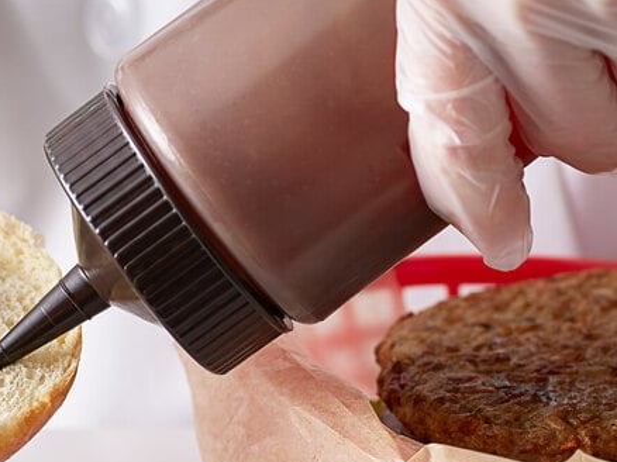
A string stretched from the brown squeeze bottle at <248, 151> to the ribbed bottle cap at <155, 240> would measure 3 centimetres.
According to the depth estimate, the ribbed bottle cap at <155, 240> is 38 centimetres from the camera.
